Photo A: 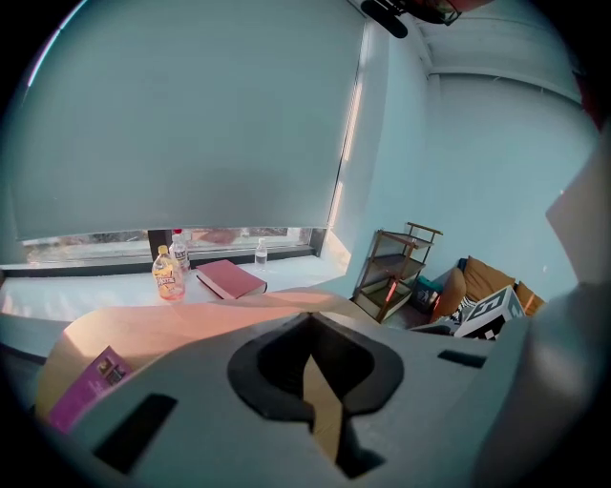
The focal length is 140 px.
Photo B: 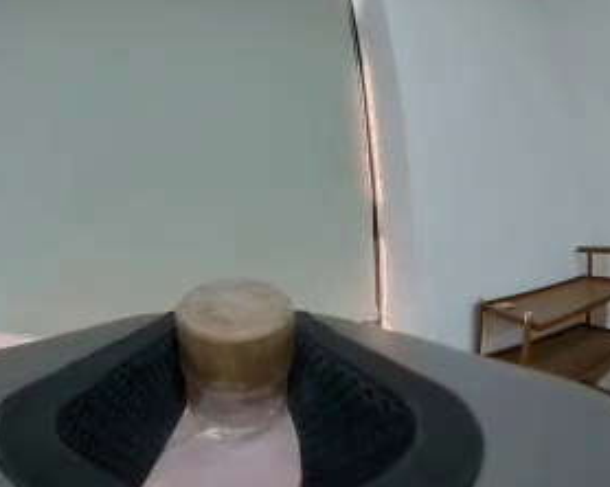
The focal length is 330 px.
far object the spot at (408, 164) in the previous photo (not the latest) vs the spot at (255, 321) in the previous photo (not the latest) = The spot at (408, 164) in the previous photo (not the latest)
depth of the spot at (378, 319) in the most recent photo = 138.2 centimetres
